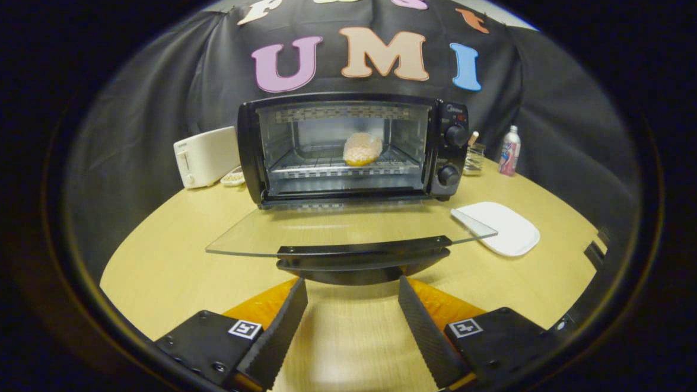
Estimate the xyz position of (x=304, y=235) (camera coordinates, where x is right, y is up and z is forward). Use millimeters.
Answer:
(-61, -62, 256)

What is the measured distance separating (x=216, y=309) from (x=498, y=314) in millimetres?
239

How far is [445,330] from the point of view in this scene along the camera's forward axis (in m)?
0.06

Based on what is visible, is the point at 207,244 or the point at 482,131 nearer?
the point at 207,244

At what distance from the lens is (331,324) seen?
133 millimetres

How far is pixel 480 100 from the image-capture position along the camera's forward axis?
2.077 feet

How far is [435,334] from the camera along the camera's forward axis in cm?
6.0

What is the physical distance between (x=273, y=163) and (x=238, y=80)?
2.316 feet

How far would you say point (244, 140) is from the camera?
0.22 m

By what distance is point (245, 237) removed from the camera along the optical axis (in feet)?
0.81

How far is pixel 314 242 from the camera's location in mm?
242

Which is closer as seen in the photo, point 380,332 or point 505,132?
point 380,332

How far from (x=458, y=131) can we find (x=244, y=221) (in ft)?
1.23

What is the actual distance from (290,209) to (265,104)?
0.638 ft

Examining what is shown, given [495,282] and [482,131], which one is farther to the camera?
[482,131]

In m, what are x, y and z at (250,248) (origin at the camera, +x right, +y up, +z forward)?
(-0.132, -0.077, 0.226)

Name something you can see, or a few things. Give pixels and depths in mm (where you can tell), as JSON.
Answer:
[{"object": "pale wooden tabletop", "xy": [152, 270]}, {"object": "flat white rounded-square plate", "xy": [502, 228], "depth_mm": 235}, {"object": "white toaster", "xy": [205, 156], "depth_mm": 397}, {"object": "wire rack", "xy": [330, 166]}]

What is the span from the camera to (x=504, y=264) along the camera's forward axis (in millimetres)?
177
